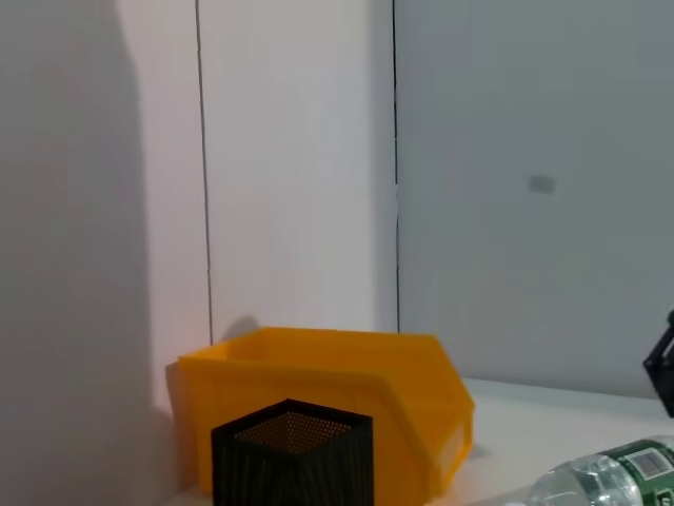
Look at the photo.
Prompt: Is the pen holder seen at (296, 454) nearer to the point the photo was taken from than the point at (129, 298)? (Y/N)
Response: Y.

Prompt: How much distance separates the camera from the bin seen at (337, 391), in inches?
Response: 18.7 in.

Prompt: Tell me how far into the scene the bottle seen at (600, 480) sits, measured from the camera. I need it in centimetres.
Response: 43.6 cm.

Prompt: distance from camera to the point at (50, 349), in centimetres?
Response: 44.5 cm.

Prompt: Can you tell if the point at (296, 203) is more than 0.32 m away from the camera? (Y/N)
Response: Y.

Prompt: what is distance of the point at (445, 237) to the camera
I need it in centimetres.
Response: 89.1 cm.

